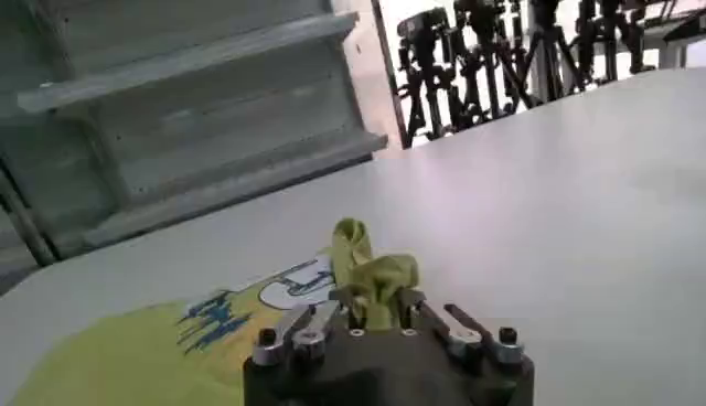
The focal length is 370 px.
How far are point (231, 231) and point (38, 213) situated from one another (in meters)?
0.700

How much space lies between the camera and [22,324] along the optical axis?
1.272 feet

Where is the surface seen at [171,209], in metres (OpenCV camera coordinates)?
(-0.517, 0.004, 1.026)

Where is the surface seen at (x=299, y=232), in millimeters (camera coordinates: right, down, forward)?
(-63, 29, 423)

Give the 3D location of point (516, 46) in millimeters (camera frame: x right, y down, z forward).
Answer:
(680, -672, 1511)

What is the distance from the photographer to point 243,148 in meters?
1.378

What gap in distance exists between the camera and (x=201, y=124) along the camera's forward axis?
132.0cm

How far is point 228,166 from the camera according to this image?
1321mm

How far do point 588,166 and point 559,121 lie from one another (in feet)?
0.679

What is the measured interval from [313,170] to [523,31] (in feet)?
3.728

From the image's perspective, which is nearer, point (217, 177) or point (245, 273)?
point (245, 273)

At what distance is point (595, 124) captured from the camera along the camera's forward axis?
20.18 inches

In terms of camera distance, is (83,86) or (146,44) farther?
(146,44)

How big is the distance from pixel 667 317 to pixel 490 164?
299mm

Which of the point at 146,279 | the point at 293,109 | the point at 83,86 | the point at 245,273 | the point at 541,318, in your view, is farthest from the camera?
the point at 293,109

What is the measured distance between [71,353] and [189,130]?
1147 millimetres

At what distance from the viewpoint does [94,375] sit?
10.59 inches

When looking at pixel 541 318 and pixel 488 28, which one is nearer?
pixel 541 318

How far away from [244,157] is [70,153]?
0.538m

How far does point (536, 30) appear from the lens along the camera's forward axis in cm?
141.0

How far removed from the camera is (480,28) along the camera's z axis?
4.307ft

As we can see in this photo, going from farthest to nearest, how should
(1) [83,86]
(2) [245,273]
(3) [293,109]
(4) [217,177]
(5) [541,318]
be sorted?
(3) [293,109] → (4) [217,177] → (1) [83,86] → (2) [245,273] → (5) [541,318]

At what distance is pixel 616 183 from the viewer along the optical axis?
0.335m
